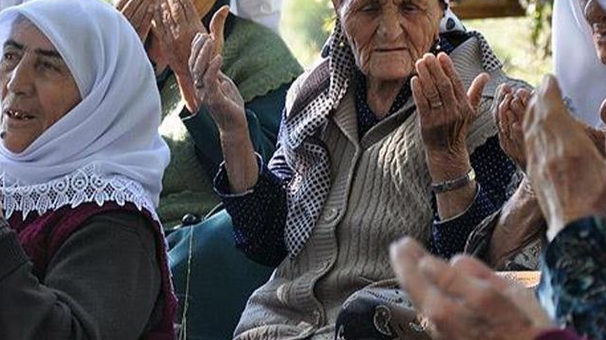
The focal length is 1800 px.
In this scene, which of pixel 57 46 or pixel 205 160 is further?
pixel 205 160

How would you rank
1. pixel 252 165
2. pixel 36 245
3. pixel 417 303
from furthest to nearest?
pixel 252 165 > pixel 36 245 > pixel 417 303

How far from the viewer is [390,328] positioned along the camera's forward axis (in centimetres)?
409

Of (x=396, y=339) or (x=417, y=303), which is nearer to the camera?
(x=417, y=303)

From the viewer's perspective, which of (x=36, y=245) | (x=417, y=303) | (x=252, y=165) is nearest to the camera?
(x=417, y=303)

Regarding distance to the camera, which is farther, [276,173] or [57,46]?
[276,173]

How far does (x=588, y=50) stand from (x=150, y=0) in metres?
1.61

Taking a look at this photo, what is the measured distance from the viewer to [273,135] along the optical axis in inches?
221

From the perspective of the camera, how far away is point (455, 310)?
250 cm

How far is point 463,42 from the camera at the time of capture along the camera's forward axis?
4.90 m

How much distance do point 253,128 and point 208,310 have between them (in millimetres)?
573

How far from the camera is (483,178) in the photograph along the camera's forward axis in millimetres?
4557

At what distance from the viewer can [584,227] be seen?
265 cm

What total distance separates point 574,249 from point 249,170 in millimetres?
2191

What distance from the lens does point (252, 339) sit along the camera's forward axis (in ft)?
15.7

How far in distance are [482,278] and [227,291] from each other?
2.93 metres

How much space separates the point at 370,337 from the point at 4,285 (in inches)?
35.2

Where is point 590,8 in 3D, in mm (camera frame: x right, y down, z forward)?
(703, -397, 4401)

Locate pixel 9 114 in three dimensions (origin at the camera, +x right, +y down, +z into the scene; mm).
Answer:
(-678, -128, 4143)

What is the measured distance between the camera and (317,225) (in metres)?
4.69

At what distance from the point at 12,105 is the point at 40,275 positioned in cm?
42

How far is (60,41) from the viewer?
13.5 feet

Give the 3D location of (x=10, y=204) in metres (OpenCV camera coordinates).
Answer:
(-0.67, 0.08, 4.10)
